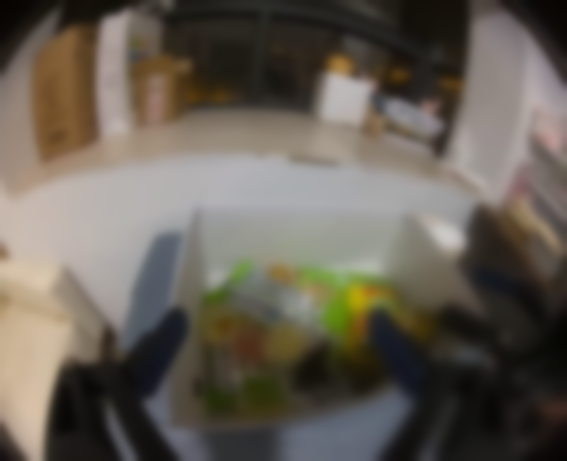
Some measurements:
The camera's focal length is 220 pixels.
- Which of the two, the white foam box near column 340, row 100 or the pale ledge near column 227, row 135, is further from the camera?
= white foam box
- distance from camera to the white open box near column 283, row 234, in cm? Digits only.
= 26.6
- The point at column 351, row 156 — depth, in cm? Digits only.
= 38.8
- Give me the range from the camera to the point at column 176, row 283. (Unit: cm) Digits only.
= 14.2
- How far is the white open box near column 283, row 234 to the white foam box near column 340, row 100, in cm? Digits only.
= 58.1
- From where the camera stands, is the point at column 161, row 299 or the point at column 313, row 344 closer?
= point at column 313, row 344
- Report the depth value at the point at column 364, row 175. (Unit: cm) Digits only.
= 36.4
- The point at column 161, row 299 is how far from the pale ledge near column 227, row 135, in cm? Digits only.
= 33.2
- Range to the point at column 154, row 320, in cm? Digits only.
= 23.2
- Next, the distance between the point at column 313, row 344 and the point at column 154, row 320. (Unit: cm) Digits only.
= 19.7
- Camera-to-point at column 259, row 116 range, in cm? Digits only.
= 59.3
